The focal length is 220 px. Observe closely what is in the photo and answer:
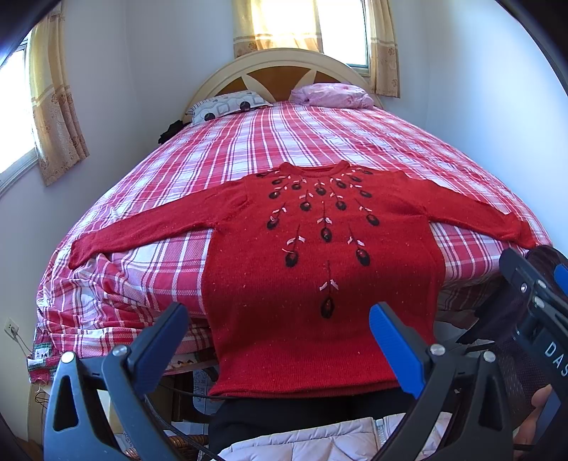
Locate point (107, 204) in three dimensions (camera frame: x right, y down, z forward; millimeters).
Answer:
(-525, -116, 510)

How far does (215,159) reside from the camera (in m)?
0.64

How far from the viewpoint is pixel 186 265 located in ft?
1.03

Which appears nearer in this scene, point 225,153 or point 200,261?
point 200,261

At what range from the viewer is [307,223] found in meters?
0.35

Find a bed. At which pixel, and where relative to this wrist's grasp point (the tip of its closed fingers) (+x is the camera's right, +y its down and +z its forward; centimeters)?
(319, 142), offset (14.3, -37.9, 55.5)

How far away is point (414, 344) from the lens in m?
0.07

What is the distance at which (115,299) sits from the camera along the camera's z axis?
10.78 inches

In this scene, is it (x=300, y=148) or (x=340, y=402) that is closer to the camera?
(x=340, y=402)

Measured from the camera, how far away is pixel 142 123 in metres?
1.67

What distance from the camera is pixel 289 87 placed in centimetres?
158.3

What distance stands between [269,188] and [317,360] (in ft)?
1.10

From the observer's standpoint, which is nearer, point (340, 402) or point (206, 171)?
point (340, 402)

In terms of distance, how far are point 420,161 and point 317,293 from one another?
0.58 metres

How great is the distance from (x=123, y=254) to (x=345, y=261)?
39.1 cm

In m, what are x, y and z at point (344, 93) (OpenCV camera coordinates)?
(0.497, -1.115, 1.291)

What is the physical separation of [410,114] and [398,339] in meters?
2.52

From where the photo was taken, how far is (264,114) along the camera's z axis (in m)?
1.21

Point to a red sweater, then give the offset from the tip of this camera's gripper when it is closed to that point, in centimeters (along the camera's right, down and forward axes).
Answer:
(319, 270), offset (5.5, 0.2, 15.3)
